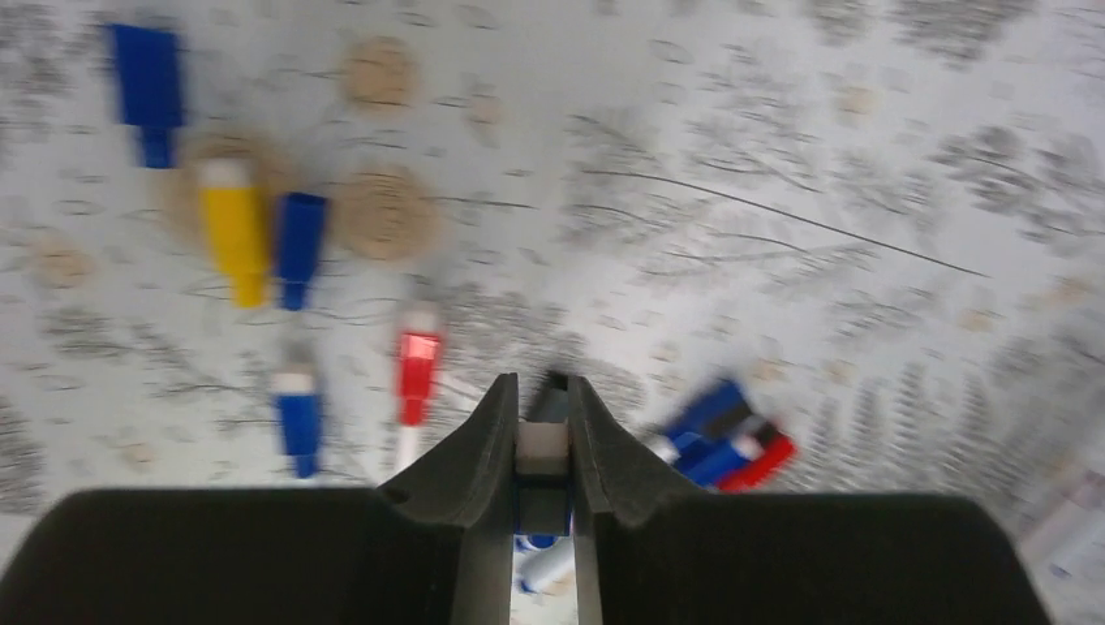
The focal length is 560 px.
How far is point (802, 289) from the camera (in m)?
0.202
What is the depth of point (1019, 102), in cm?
18.7
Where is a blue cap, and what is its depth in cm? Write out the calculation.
Location: (305, 207)
Opposite edges: (278, 250), (319, 253)
Apparent span = √((319 − 278)² + (253 − 250)²) = 41 px
True span ≈ 1.1 cm
Depth = focal length × true span ÷ apparent span = 560 × 1.1 ÷ 41 = 15.0 cm
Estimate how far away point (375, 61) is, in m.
0.151
